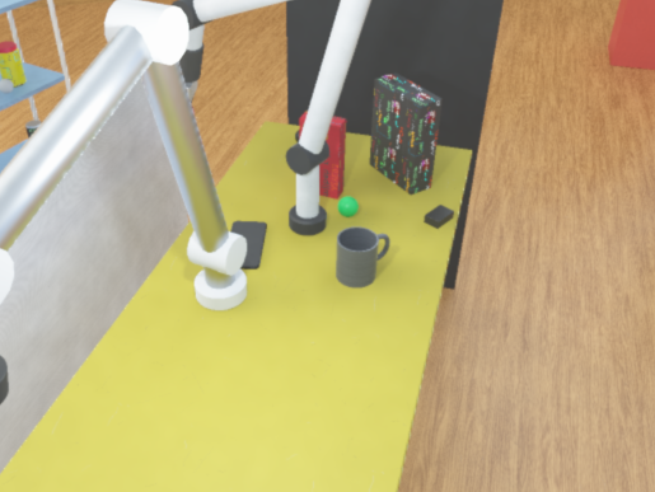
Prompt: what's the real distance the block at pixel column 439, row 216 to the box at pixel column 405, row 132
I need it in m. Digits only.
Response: 0.19

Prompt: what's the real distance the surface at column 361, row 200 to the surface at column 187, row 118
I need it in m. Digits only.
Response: 0.61

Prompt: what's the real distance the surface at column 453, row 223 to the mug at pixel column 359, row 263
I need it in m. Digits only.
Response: 0.29

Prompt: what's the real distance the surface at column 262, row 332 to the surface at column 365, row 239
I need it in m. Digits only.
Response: 0.26

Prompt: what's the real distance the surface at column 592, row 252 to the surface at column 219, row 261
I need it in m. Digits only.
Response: 1.62

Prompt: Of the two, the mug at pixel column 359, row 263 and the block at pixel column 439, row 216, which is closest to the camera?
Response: mug

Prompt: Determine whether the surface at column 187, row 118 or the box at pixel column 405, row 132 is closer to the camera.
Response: surface at column 187, row 118

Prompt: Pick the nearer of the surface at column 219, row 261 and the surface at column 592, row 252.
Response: surface at column 219, row 261

